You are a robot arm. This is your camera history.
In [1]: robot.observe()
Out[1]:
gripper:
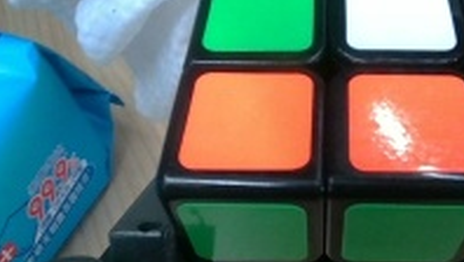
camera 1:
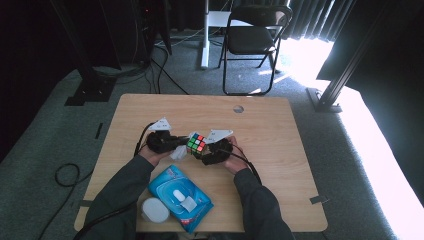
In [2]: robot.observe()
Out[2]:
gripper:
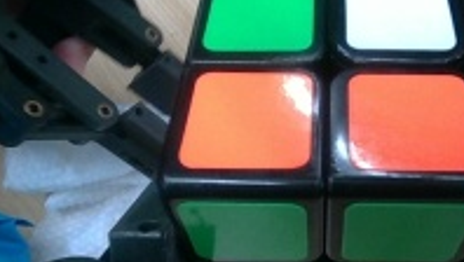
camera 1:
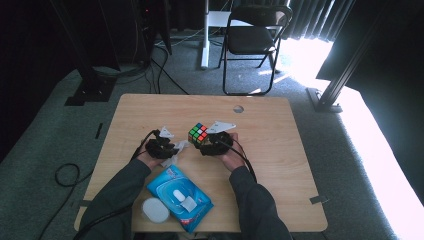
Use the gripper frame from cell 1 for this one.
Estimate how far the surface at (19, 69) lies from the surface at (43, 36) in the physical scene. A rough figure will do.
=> Somewhere around 0.12 meters.
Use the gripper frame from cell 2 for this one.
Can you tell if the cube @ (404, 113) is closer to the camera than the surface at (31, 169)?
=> Yes.
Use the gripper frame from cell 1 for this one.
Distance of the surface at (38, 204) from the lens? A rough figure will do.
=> The surface at (38, 204) sits about 0.16 meters away.
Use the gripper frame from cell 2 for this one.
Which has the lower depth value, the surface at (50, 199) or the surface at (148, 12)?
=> I'd say the surface at (50, 199).
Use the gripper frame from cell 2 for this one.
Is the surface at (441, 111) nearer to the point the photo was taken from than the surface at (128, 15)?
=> Yes.
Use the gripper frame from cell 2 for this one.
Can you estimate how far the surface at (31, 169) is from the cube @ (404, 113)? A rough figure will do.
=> That's roughly 0.22 meters.
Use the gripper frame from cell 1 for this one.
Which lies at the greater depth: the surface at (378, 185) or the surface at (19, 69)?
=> the surface at (19, 69)
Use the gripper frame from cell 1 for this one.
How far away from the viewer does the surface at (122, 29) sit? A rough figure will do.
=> 0.12 meters from the camera.
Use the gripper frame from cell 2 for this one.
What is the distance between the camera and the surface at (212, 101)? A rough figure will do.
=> Estimated at 0.06 meters.
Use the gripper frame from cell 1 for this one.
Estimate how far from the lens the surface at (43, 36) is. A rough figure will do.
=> I'd say 0.26 meters.
